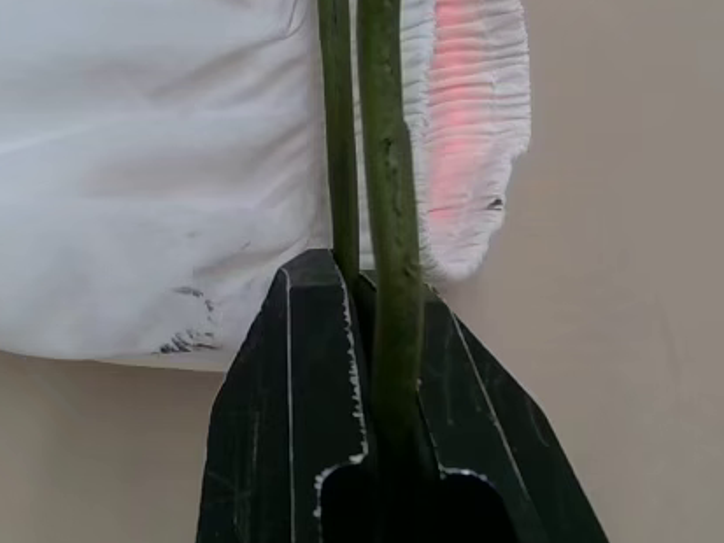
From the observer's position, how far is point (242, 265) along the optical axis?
0.10m

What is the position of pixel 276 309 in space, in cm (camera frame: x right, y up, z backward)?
(-0.9, -0.4, -7.2)

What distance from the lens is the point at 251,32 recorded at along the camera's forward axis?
0.361ft

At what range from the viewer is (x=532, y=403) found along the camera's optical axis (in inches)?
2.61

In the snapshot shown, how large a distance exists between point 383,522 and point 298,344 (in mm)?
18

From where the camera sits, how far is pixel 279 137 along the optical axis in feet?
0.36

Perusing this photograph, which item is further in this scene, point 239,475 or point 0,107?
point 0,107

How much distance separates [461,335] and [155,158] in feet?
0.20

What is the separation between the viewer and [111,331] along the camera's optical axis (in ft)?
0.34

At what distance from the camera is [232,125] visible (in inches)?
4.30

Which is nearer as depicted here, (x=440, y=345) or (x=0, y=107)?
(x=440, y=345)

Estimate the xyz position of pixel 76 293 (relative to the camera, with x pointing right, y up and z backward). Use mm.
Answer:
(-44, -3, -104)

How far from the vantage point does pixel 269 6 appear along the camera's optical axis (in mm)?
109

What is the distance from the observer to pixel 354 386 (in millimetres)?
64

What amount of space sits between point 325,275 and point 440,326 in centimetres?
1.5

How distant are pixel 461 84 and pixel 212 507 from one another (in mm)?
82

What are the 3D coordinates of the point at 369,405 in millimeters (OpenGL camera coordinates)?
(1, -12, -64)

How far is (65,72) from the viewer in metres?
0.12
